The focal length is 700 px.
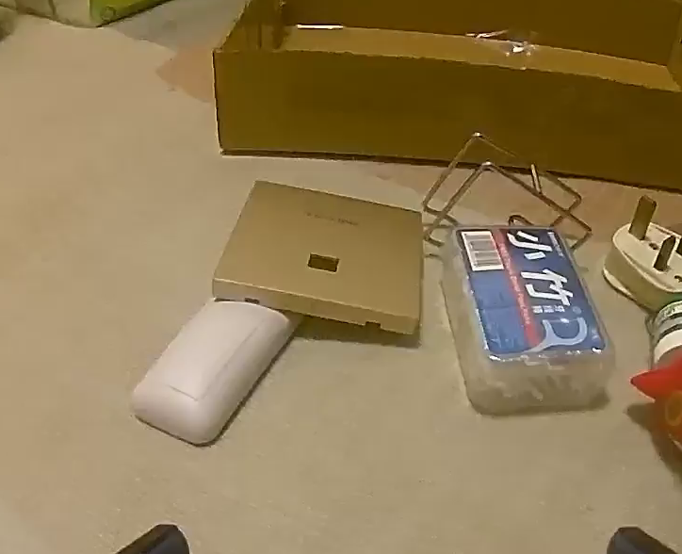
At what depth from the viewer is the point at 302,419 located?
0.875 feet

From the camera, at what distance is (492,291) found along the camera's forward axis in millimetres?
278

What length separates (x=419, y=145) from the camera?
39.4cm

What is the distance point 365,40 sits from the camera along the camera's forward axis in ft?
1.781

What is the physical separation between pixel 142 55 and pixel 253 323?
344 millimetres

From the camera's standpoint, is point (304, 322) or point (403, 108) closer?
point (304, 322)

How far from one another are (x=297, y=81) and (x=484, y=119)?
105 mm

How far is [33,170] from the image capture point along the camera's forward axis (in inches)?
16.00

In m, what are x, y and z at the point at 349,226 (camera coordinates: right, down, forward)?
(0.004, -0.024, 0.331)

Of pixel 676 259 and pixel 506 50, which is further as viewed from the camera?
pixel 506 50

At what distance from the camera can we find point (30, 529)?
22.6 centimetres

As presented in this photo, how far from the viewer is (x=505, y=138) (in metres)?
0.386

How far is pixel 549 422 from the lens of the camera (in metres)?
0.266

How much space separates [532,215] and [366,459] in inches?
7.12

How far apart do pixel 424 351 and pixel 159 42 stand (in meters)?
0.394

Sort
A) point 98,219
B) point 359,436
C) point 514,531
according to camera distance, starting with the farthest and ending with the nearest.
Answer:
1. point 98,219
2. point 359,436
3. point 514,531

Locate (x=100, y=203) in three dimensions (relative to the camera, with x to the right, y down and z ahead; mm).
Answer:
(-135, -43, 377)

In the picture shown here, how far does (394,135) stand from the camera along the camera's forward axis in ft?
1.284

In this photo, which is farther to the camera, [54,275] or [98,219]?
[98,219]

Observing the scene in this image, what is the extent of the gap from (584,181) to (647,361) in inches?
5.60

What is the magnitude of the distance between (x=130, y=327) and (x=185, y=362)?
5.2 cm

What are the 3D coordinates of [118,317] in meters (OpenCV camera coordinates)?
(-0.101, 0.016, 0.309)

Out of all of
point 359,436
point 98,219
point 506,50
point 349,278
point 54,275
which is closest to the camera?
point 359,436
